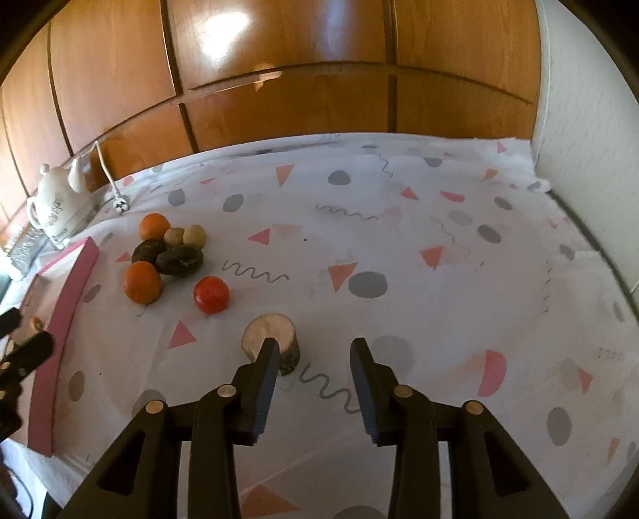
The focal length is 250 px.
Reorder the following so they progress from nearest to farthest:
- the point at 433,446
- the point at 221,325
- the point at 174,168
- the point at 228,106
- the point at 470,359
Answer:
the point at 433,446
the point at 470,359
the point at 221,325
the point at 228,106
the point at 174,168

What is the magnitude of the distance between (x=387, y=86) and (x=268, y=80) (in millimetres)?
207

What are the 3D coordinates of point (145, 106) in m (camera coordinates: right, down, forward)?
(-0.334, -0.340, 0.309)

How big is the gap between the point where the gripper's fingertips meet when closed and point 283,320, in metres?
0.026

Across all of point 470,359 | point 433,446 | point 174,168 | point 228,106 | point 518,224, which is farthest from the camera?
point 174,168

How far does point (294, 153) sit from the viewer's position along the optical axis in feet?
1.209

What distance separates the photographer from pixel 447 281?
178mm

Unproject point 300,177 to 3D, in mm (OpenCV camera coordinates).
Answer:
(-17, -127, 296)

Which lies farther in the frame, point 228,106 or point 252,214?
point 228,106

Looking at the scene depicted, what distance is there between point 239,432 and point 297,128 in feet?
1.489

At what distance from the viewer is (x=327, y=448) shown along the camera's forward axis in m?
0.108

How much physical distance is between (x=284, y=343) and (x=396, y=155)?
0.918 ft

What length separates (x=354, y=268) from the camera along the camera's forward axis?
199 millimetres

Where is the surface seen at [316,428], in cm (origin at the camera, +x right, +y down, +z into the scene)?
(0.1, 8.2, 11.7)

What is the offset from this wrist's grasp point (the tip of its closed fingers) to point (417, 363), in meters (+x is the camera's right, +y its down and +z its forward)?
(0.063, 0.017, 0.008)

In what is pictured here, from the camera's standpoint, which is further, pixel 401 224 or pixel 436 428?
pixel 401 224

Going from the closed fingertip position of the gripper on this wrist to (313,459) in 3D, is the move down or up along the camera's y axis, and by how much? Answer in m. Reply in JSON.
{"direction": "down", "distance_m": 0.059}

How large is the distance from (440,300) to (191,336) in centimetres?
18.9

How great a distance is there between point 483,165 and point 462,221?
0.147 meters

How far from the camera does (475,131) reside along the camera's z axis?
1.168 ft

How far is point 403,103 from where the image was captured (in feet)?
1.124

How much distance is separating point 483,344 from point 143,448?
0.189m

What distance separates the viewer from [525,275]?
17.1 centimetres

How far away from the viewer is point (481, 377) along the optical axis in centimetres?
12.1

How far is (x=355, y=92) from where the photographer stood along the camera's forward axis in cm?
33.5

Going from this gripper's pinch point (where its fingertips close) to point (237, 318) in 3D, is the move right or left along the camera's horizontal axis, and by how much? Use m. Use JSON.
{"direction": "left", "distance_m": 0.057}
